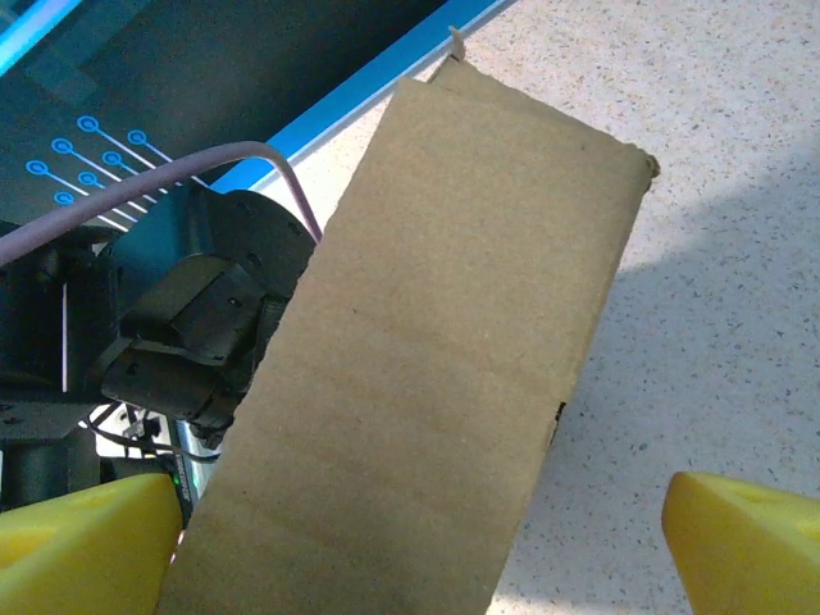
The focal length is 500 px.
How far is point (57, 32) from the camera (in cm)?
41.0
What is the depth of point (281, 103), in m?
0.545
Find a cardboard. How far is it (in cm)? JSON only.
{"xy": [374, 479], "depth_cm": 8.8}
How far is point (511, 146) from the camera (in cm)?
9.8
